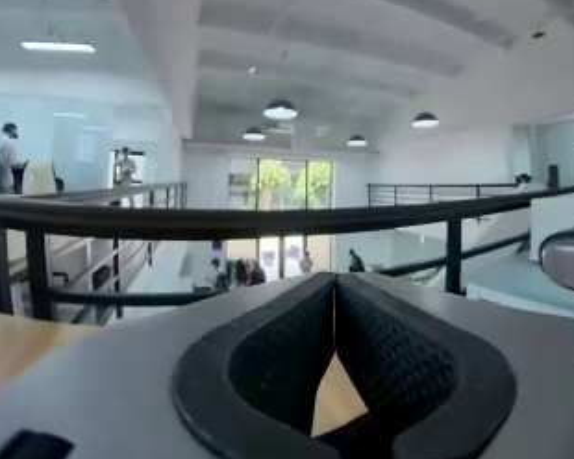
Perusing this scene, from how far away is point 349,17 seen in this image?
3.432 metres

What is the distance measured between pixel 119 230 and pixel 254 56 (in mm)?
5156

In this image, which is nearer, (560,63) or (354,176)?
(560,63)

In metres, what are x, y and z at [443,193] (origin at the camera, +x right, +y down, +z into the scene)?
(3.496, -0.656, 5.748)

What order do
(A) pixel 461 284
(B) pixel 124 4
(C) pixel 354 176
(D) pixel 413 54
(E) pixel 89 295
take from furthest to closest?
(C) pixel 354 176 → (D) pixel 413 54 → (B) pixel 124 4 → (A) pixel 461 284 → (E) pixel 89 295

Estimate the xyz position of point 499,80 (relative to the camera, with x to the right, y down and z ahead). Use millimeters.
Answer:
(4064, -2601, 3897)

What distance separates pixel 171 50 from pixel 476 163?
5848 millimetres

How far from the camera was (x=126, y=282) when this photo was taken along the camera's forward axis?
7.025 ft

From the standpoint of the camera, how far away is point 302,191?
22.321ft

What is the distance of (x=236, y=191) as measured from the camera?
6.596 metres

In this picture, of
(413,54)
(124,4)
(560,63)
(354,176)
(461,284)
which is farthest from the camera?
(354,176)

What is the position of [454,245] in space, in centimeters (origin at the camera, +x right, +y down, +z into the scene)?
(67.7, 9.8, 106.5)

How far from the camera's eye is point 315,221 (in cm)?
82.5

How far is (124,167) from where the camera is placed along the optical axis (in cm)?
480.0

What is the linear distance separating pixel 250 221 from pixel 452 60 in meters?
6.117

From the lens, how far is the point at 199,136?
20.512ft

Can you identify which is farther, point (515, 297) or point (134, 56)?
point (134, 56)

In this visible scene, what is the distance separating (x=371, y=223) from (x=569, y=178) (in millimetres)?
6006

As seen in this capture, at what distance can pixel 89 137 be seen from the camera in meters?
4.397

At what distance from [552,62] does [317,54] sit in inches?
171.35

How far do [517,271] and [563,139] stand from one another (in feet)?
18.713

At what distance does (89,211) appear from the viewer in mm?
656
